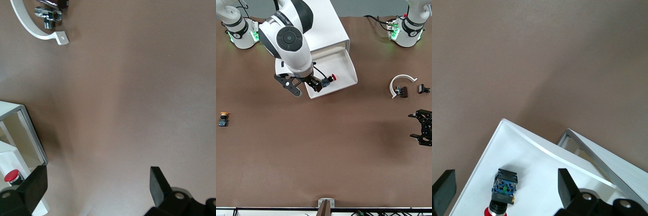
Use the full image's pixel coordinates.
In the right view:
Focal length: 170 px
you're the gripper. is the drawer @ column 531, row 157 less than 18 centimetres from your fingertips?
Yes.
